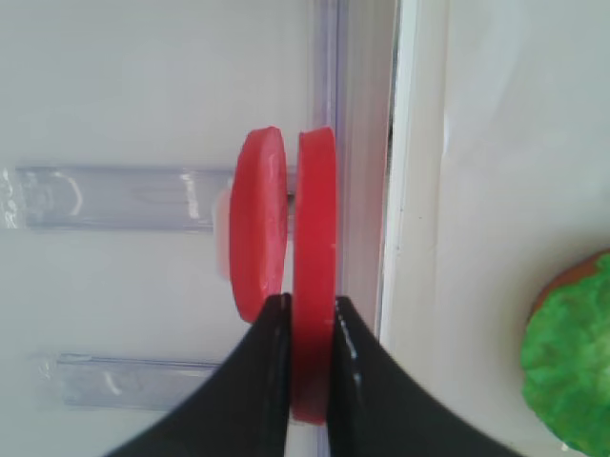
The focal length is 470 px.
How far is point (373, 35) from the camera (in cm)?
20.6
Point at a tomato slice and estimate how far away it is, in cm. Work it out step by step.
Position in the image: (316, 171)
Endpoints: (309, 421), (319, 129)
Span in the image = √((319 − 309)² + (421 − 129)²) = 292 px
Physical span ≈ 6.7 cm
Distance from the camera = focal length × physical span / span in the image = 470 × 6.7 / 292 = 10.8 cm
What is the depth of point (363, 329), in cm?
9.6
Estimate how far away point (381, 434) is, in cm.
6.2
